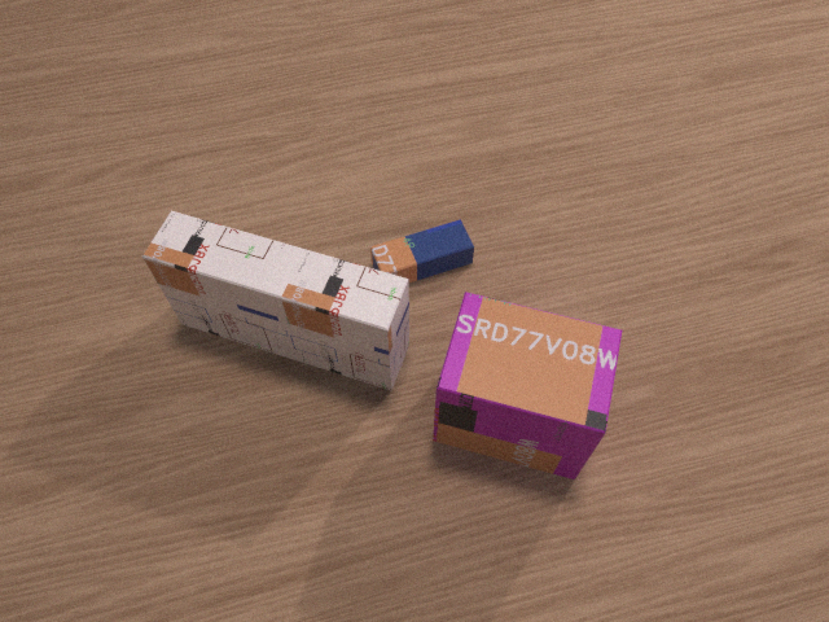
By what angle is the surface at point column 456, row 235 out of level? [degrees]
0

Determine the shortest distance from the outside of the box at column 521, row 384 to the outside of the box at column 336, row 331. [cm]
2.7

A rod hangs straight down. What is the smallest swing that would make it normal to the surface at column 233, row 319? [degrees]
90

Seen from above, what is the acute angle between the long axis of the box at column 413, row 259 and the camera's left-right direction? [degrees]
20

